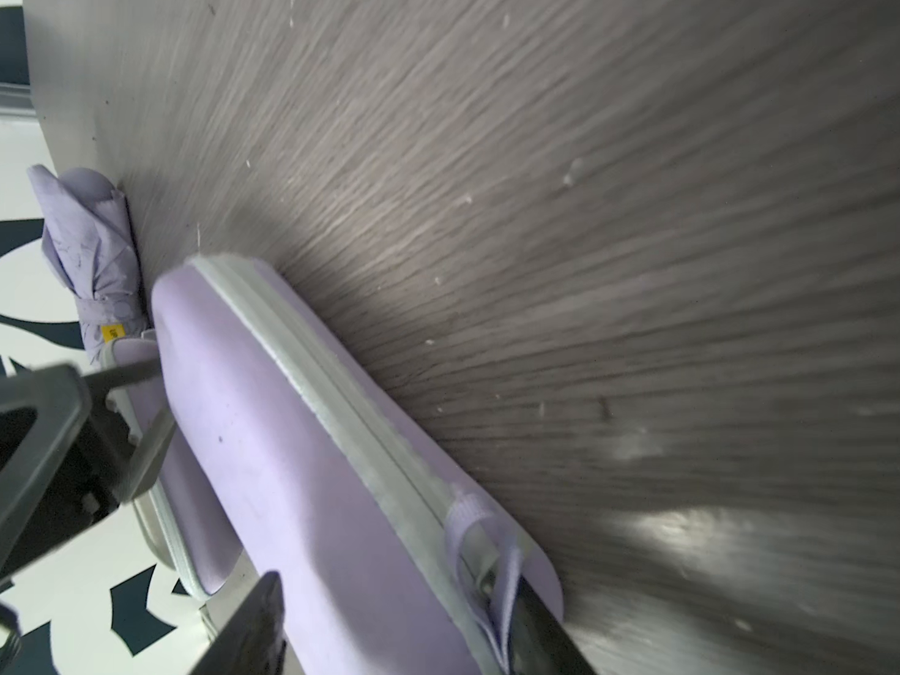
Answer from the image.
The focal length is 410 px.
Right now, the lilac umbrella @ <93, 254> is 0.348 m from the gripper tips.
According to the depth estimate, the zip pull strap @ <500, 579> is 0.085 m from the camera.
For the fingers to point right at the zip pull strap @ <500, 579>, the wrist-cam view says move up.
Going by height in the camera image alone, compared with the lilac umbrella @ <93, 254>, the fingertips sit lower.
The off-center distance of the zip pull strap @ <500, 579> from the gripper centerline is 0.019 m right.
